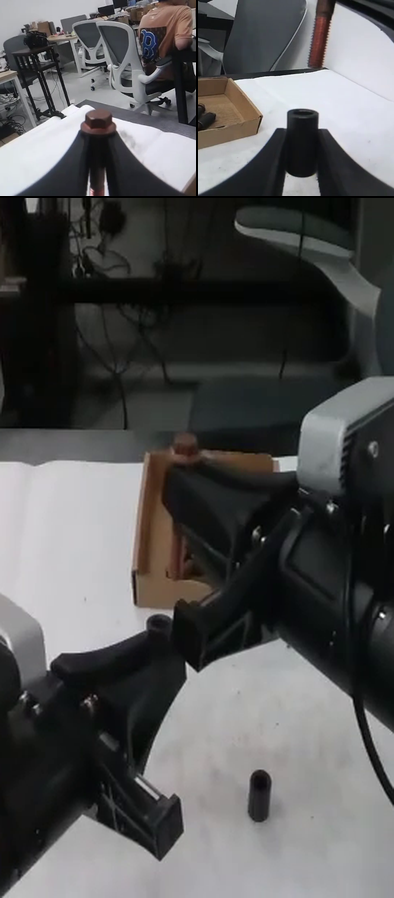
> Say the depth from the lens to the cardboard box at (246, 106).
Approx. 15.5 inches.
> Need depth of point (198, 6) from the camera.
Approx. 52.5 inches.
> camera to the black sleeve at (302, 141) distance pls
Approx. 4.1 inches.
